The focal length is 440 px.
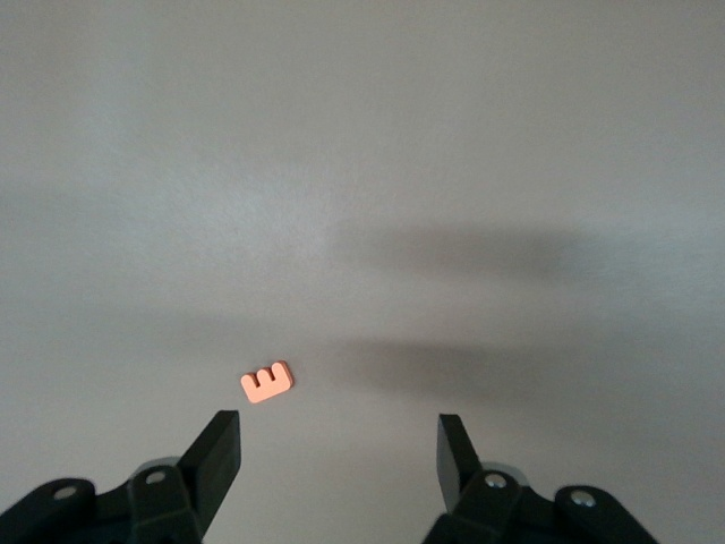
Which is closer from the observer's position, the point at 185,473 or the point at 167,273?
the point at 185,473

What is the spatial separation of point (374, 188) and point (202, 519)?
224 millimetres

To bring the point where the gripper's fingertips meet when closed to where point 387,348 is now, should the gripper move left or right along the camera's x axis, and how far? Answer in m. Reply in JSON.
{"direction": "right", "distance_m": 0.026}

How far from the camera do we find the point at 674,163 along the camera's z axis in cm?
28.6

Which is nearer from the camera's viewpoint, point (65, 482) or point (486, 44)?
point (65, 482)

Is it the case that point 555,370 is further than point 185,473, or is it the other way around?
point 555,370

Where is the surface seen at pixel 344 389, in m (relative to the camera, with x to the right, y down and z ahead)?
(-0.015, 0.079, 0.310)

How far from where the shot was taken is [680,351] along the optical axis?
11.62 inches

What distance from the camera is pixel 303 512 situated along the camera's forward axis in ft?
1.05

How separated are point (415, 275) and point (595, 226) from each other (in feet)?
0.41

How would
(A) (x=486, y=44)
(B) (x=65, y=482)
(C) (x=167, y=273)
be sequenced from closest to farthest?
(B) (x=65, y=482) → (A) (x=486, y=44) → (C) (x=167, y=273)

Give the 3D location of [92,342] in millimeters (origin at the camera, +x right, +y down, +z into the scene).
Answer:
(-200, 48, 318)

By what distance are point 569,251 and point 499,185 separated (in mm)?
65

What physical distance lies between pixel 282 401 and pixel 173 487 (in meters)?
0.21

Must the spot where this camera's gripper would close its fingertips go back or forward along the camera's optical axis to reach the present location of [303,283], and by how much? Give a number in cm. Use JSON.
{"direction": "forward", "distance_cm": 14.2}

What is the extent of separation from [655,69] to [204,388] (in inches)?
14.73

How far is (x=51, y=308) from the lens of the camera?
0.32 m

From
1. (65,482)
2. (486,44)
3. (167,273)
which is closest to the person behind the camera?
(65,482)

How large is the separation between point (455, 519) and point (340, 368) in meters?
0.22

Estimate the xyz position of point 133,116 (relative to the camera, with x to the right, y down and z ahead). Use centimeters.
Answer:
(-16.2, -11.2, 30.4)

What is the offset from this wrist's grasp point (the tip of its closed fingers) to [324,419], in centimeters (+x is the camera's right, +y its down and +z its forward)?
(-1.9, 4.0, 14.9)

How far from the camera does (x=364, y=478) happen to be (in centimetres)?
31.5

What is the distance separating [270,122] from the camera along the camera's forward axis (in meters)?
0.30

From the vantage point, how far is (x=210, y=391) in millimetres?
316

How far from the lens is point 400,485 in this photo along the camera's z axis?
1.029 ft

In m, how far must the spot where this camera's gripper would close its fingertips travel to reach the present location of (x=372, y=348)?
0.14

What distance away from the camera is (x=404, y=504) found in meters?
0.32
